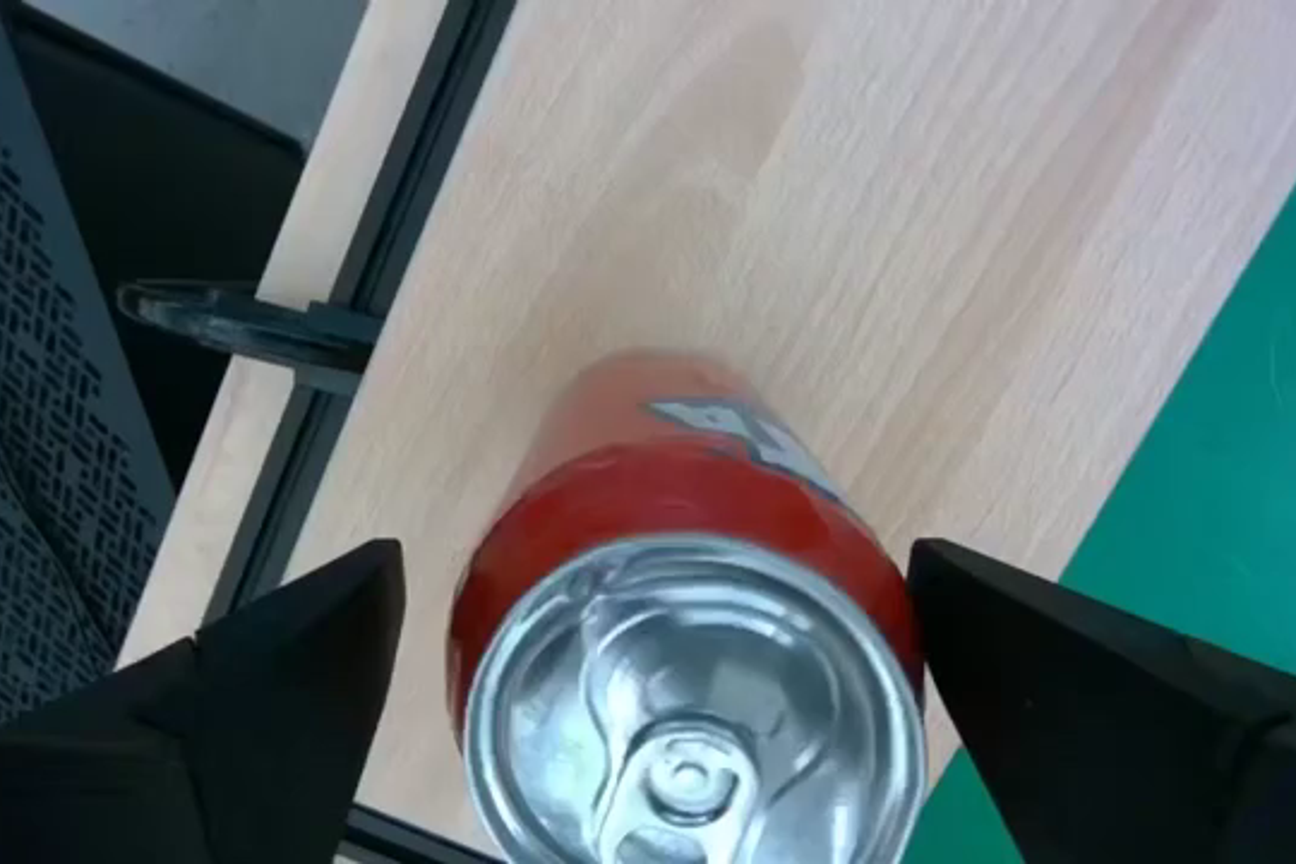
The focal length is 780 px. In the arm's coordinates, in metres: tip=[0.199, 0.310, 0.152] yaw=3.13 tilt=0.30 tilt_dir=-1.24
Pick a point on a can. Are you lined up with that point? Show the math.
Can: pixel (682, 651)
Where the gripper would land: (657, 575)
Offset right in the picture ~ 0.003 m
Offset up in the picture ~ -0.002 m
Picture right, in the arm's axes = (cos(yaw), sin(yaw)) = (cos(3.13), sin(3.13)) = (-1.000, 0.012)
Picture up, in the arm's axes = (-sin(yaw), cos(yaw)) = (-0.012, -1.000)
Move = offset right * picture right + offset up * picture up = 0.003 * (-1.000, 0.012) + (-0.002) * (-0.012, -1.000) = (-0.003, 0.002) m
New position = tip + move = (0.199, 0.310) + (-0.003, 0.002) = (0.196, 0.312) m
Distance to move = sqrt((-0.003)**2 + 0.002**2) = 0.004 m
Lined up (within 0.02 m)? 0.004 < 0.02, so yes
